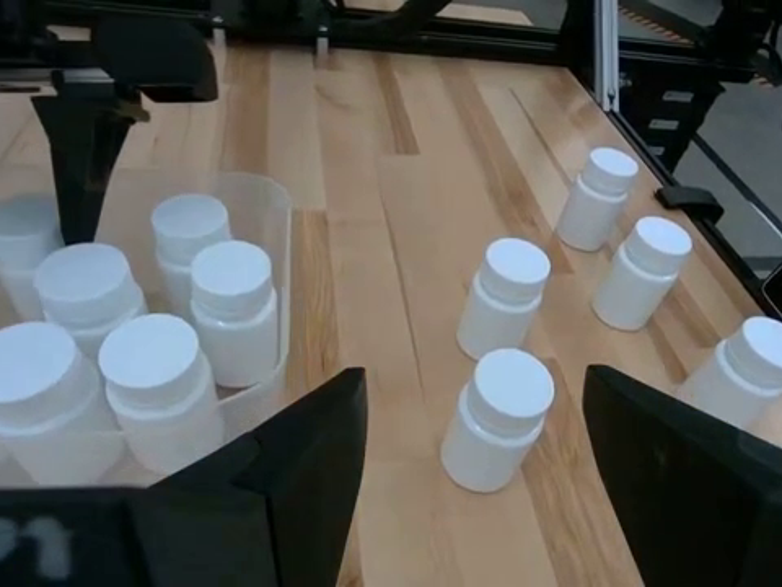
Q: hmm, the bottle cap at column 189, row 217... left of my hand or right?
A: Looks like left.
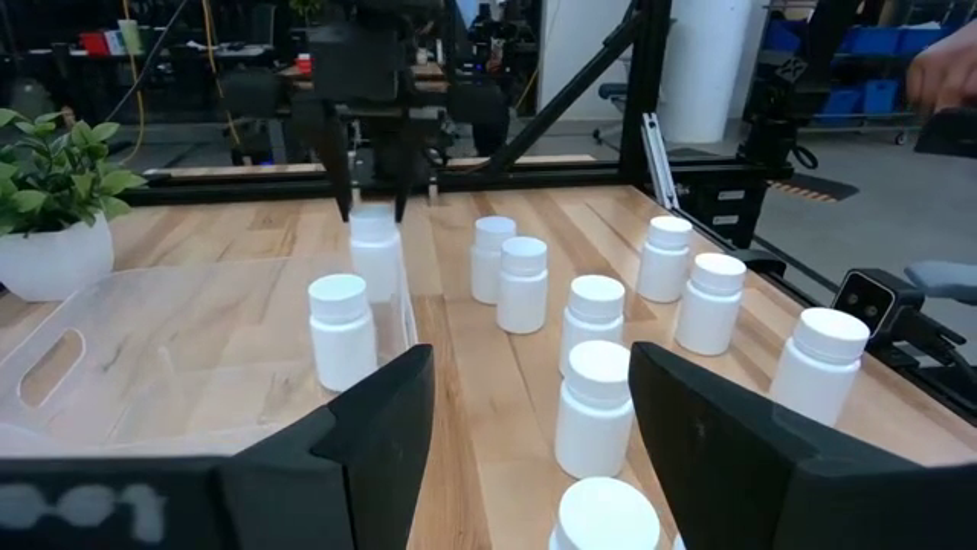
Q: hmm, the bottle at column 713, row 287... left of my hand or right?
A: Looks like right.
